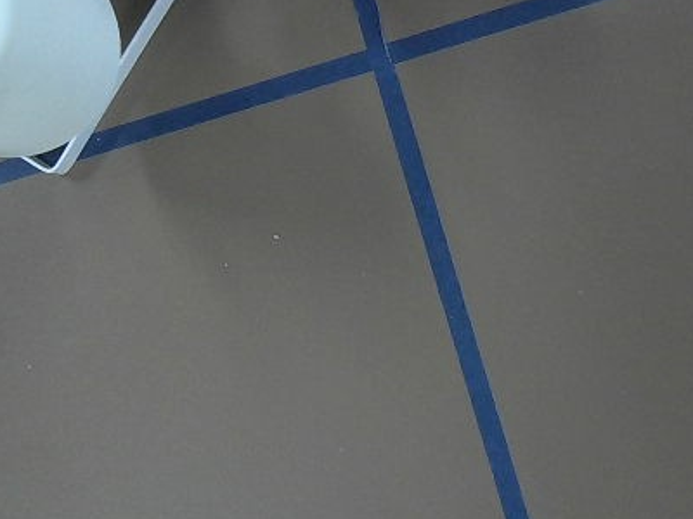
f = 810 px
Tell me the distance from the viewpoint to the point at (499, 184). (Unit: cm) Reply in plain English.
35.9 cm or so.

Tell me the distance from the viewpoint to the point at (6, 127). (Unit: cm) Reply in plain English.
24.0 cm or so.

Tell me the distance from the viewpoint to the point at (19, 452). (Unit: cm) Reply in plain English.
36.8 cm or so.

Tell me the distance from the viewpoint to the point at (645, 85). (Unit: cm) Reply in plain English.
35.6 cm or so.

Tell me the distance from the viewpoint to the point at (657, 38). (Unit: cm) Reply in plain English.
35.5 cm or so.

Tell me the distance from the viewpoint to the point at (485, 199). (Unit: cm) Reply in plain English.
36.0 cm or so.

How far is the point at (201, 492) from where the picture was taken? (Unit: cm) Reply in plain English.
The point at (201, 492) sits about 36.8 cm away.

Determine the distance from the point at (645, 85) to the point at (657, 38). (Unit: cm) Reply in plain English.
About 2.1 cm.

